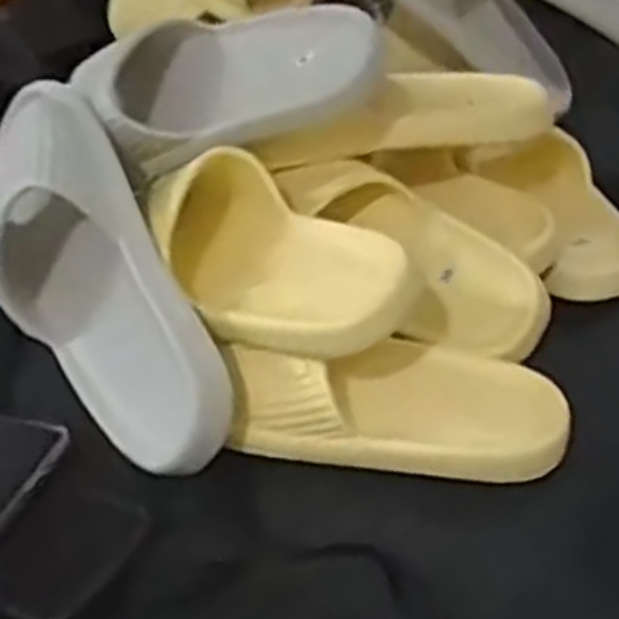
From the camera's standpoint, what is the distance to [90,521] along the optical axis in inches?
19.18

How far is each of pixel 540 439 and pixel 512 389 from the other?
0.041 meters

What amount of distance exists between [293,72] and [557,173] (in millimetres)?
236

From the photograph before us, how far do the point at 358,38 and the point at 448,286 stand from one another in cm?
16.3

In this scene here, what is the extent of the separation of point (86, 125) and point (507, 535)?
33.6 centimetres

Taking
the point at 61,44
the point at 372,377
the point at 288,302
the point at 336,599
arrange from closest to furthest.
the point at 336,599 < the point at 288,302 < the point at 372,377 < the point at 61,44

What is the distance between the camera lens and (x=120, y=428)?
54.0 centimetres

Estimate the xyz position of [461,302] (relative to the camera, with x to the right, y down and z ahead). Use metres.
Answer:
(0.096, -0.004, 0.605)

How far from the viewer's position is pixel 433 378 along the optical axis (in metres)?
0.569

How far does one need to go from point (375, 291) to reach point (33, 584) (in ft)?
0.706

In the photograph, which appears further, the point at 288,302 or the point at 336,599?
the point at 288,302

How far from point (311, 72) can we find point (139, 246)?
0.513 ft

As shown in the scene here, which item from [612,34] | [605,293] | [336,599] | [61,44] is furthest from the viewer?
[61,44]

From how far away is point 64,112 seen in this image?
582 millimetres

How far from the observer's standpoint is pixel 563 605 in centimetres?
45.5

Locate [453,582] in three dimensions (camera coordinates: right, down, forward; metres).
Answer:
(0.069, 0.132, 0.458)

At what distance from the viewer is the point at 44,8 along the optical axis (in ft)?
3.097

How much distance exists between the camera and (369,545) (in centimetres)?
47.5

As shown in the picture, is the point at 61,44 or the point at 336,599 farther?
the point at 61,44

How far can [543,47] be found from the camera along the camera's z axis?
0.882m

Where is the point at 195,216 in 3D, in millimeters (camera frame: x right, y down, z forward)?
(-69, -56, 591)

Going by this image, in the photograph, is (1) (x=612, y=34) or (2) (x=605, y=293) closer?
(2) (x=605, y=293)

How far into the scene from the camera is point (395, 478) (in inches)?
20.22
